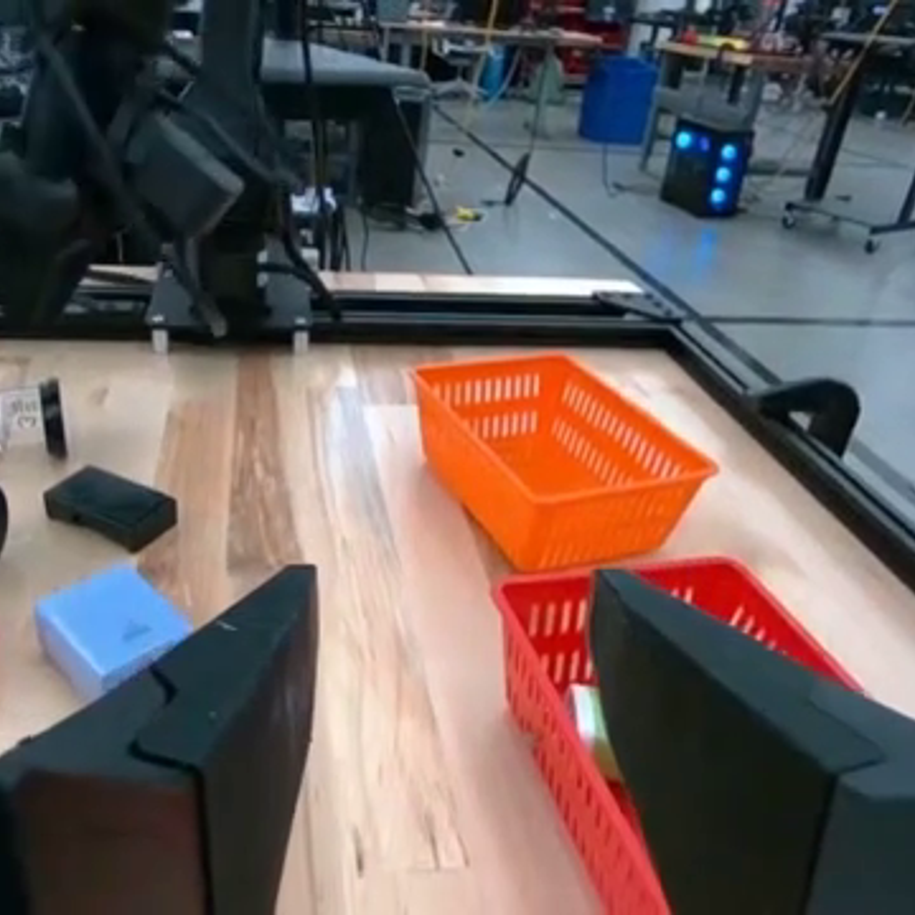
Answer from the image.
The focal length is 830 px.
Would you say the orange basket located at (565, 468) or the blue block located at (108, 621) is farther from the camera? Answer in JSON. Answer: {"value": "orange basket"}
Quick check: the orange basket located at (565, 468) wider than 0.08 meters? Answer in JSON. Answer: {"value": true}
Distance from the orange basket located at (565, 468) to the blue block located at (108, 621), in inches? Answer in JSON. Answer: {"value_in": 11.7}
